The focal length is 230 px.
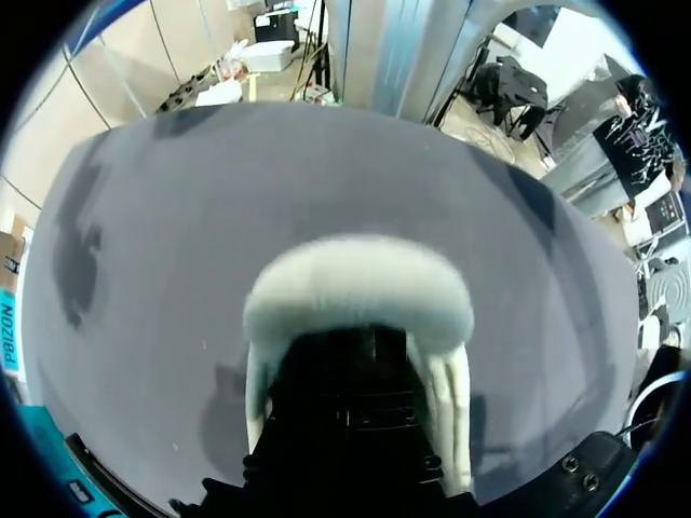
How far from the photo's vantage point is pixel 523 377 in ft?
0.448

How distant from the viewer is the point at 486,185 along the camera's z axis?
18.8cm

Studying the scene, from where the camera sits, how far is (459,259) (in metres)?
0.162

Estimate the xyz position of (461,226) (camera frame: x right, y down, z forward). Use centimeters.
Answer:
(9.9, -3.2, 17.1)

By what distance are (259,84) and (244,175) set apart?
1.915 meters

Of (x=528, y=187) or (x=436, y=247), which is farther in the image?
(x=528, y=187)

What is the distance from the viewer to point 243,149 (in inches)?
7.13

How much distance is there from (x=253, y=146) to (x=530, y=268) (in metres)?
0.290

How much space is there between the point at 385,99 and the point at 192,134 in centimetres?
42.3

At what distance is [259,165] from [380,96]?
16.28 inches

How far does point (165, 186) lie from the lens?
16.7 centimetres

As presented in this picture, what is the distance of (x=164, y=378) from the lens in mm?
121

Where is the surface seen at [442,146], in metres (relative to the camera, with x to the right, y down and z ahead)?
(0.102, -0.122, 0.197)

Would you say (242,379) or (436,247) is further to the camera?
(436,247)

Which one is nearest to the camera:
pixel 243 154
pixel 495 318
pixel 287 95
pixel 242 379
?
pixel 242 379

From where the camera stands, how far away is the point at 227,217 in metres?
0.161

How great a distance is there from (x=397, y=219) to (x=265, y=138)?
0.479ft

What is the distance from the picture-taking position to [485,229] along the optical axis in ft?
0.566

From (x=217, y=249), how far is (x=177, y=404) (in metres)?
0.130

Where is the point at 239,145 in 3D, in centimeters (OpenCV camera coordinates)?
(-10.1, -11.6, 18.2)

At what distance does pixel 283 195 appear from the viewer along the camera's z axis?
0.552 ft

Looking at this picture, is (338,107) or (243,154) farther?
(338,107)

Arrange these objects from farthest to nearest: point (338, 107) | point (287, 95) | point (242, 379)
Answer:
point (287, 95)
point (338, 107)
point (242, 379)
